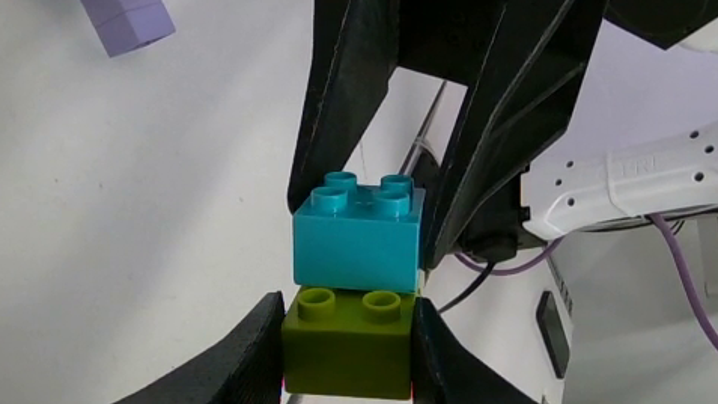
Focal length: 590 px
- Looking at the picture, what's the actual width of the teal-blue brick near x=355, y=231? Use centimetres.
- 3.1 centimeters
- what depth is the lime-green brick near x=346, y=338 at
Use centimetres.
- 13.4 centimeters
